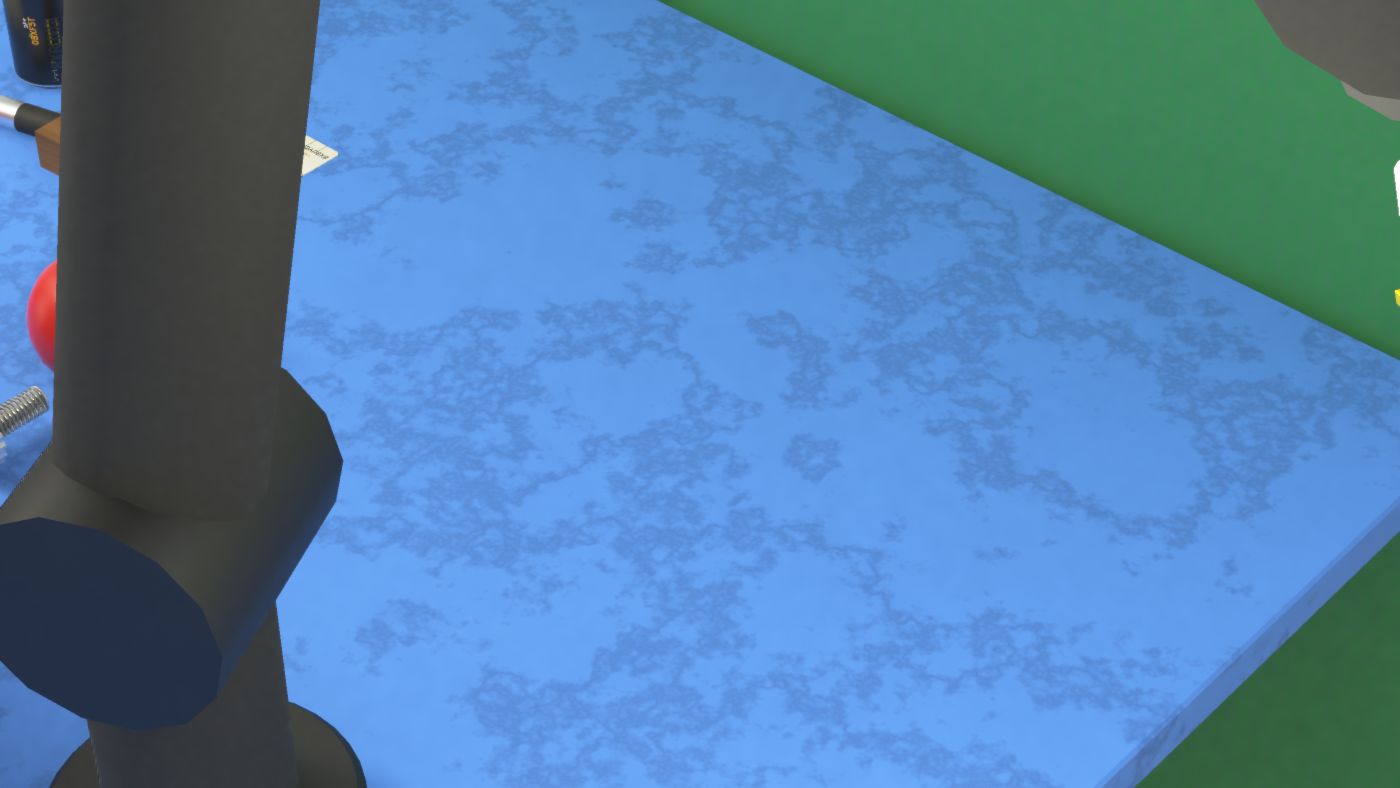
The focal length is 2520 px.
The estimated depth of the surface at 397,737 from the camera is 116cm.
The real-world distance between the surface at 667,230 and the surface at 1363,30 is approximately 87cm.
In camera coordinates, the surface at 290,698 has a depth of 118cm.
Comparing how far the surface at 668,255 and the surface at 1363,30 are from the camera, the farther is the surface at 668,255.
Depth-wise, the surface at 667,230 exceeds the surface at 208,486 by 56cm.
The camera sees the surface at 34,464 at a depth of 96cm.
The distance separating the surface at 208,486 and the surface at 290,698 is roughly 28cm.
